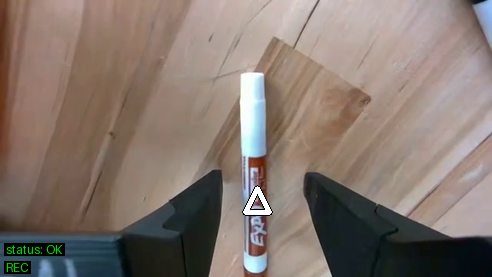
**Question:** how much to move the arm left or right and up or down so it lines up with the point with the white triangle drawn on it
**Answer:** Left by 0.6 cm and down by 0.2 cm

